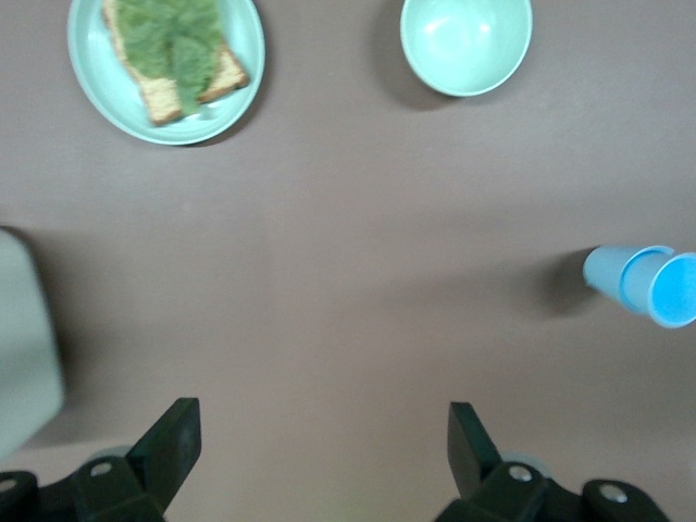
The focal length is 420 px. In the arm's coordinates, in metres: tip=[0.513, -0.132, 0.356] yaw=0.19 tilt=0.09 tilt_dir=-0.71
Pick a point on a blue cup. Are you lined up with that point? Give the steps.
Blue cup: pixel (650, 280)
Where the gripper would land: (326, 269)
Error right in the picture ~ 0.326 m
Error up in the picture ~ 0.000 m
Picture right, in the arm's axes = (cos(yaw), sin(yaw)) = (cos(0.19), sin(0.19)) = (0.982, 0.189)
Picture up, in the arm's axes = (-sin(yaw), cos(yaw)) = (-0.189, 0.982)
Move = error right * picture right + error up * picture up = 0.326 * (0.982, 0.189) + 0.000 * (-0.189, 0.982) = (0.320, 0.062) m
Target = tip + move = (0.513, -0.132) + (0.320, 0.062) = (0.833, -0.070) m
Length of the move = sqrt(0.320**2 + 0.062**2) = 0.326 m
Lined up (within 0.02 m)? 0.326 >= 0.02, so no
